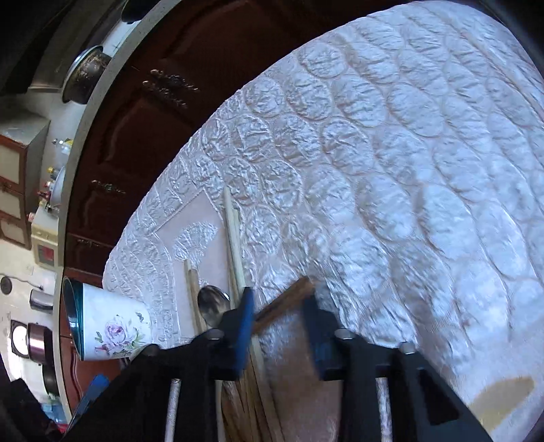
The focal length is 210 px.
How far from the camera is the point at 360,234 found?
0.379 ft

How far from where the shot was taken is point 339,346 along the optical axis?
0.074 metres

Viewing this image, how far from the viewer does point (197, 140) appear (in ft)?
0.568

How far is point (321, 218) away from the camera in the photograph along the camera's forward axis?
0.435 feet

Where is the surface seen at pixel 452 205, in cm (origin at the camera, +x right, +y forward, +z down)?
(9.8, 8.3, -2.0)

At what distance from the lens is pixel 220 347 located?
75 millimetres

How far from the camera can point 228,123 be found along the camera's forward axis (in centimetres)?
15.4

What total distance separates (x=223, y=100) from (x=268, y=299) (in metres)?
0.565

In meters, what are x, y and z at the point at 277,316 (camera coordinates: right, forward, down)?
(0.002, 0.120, 0.044)

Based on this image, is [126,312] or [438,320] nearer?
[438,320]

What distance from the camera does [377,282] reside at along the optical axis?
4.05 inches

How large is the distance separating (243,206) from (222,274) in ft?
0.198

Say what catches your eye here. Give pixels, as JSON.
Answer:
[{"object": "cooking pot", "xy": [85, 74]}]

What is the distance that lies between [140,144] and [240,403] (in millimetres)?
686

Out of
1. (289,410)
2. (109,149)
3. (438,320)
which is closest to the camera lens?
(438,320)

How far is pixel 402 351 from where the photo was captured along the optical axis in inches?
2.52

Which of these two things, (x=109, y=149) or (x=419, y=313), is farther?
(x=109, y=149)

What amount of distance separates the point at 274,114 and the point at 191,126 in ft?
1.690
